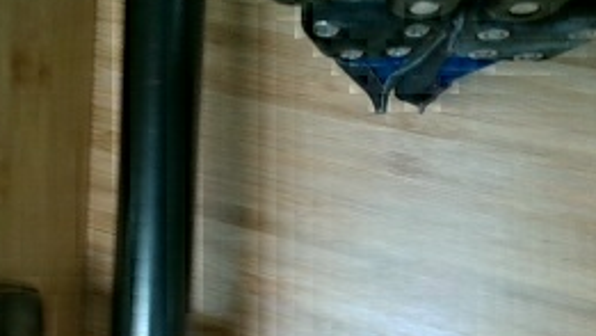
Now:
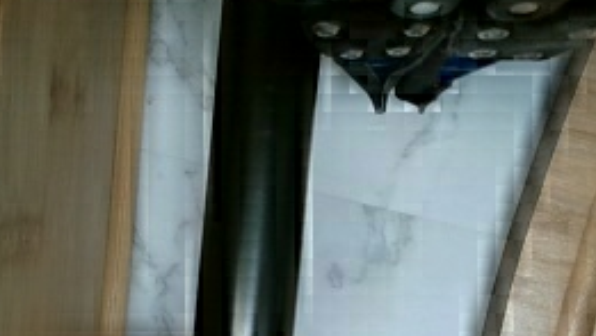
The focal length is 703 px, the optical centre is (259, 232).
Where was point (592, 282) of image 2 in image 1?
out of view
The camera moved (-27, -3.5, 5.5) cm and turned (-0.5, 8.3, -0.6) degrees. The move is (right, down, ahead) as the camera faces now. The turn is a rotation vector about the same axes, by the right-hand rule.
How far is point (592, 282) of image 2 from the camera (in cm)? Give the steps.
In image 1: out of view, so can't triangulate
Depth by eye ≈ 20.7 cm
